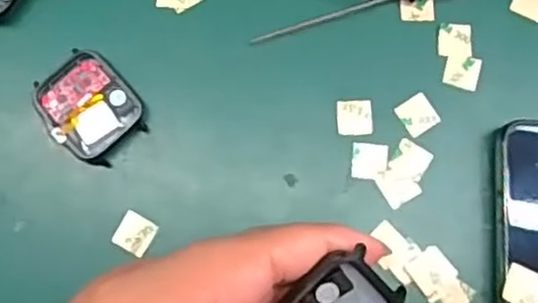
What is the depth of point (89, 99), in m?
0.319
